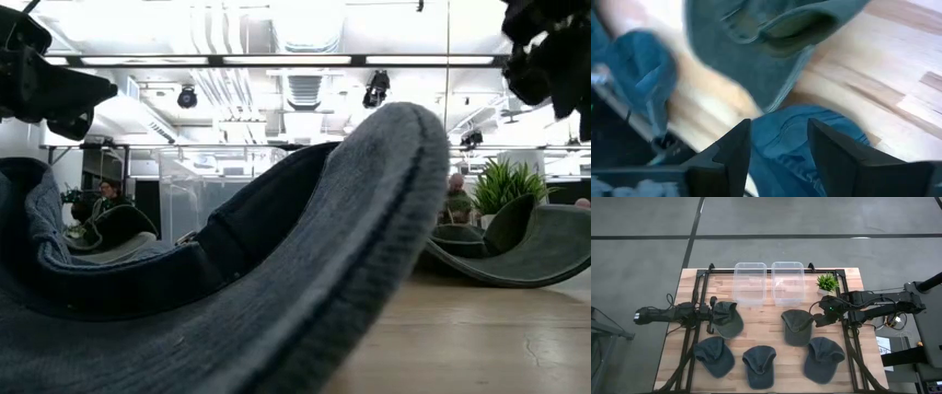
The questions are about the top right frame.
Prompt: need to line up on the blue hat at <802, 136>, how much each way
Options: right: 3.7 centimeters; down: 7.3 centimeters | left: 3.7 centimeters; down: 7.3 centimeters | right: 3.7 centimeters; up: 7.3 centimeters | left: 3.7 centimeters; up: 7.3 centimeters
Response: right: 3.7 centimeters; down: 7.3 centimeters

Prompt: How much further along its pointing direction must the tool tip go to reach the level of the blue hat at <802, 136>?
Options: 10.2 centimeters | 46.1 centimeters | 98.0 centimeters | 21.7 centimeters
Response: 10.2 centimeters

